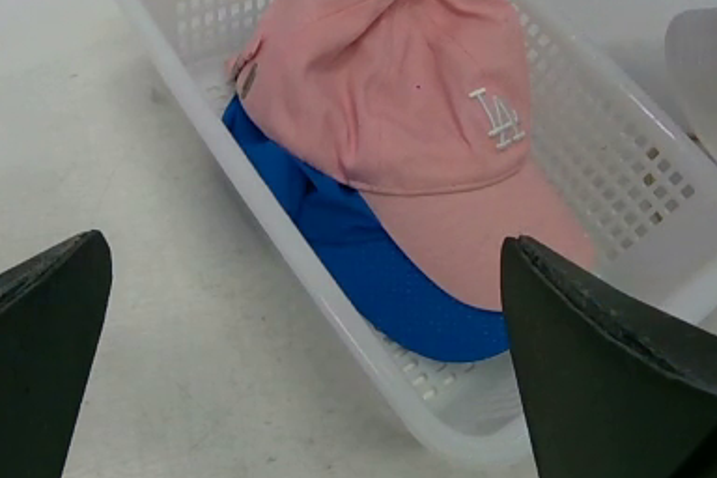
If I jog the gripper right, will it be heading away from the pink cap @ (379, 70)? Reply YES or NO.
NO
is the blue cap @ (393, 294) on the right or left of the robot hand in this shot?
right
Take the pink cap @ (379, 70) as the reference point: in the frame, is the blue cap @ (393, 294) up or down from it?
down
